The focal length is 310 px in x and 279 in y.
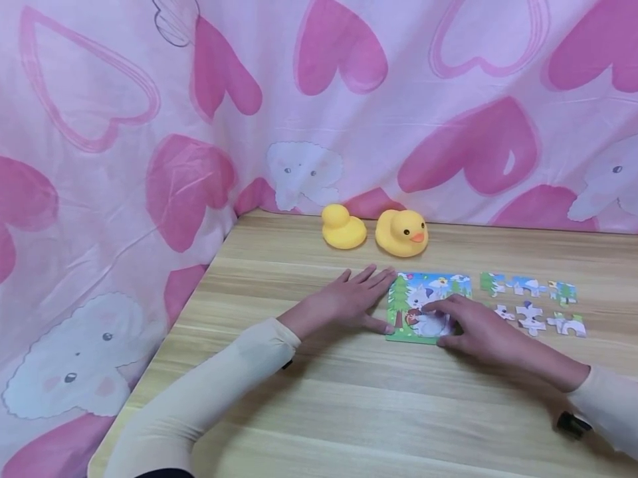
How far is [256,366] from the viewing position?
386 mm

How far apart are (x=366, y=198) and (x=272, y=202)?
0.228 meters

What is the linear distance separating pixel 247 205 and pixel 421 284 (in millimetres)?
454

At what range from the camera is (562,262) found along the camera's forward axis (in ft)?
1.765

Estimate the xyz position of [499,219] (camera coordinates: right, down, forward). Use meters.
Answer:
(0.377, -0.046, 0.604)

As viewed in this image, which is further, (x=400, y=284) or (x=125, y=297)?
(x=400, y=284)

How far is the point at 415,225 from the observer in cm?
54.9

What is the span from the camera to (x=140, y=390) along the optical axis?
52.8cm

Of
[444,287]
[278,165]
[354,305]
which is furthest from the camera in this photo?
[278,165]

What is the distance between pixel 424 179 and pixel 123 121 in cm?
49.4

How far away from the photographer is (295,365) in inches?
19.68

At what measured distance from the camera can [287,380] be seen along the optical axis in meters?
0.488

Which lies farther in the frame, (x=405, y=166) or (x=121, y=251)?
(x=405, y=166)

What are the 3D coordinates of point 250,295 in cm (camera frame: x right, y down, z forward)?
(-12.9, 12.1, 61.7)

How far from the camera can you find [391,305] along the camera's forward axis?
0.543 meters

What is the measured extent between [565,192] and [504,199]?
106 millimetres

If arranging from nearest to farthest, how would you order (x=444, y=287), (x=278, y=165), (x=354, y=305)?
(x=354, y=305) → (x=444, y=287) → (x=278, y=165)

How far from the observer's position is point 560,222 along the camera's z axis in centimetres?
57.0

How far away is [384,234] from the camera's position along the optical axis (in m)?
0.605

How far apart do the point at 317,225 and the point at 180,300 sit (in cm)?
35.3

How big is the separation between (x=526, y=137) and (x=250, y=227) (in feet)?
1.972

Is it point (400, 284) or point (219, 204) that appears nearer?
point (400, 284)

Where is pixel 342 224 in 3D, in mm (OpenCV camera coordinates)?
(50, -33, 633)
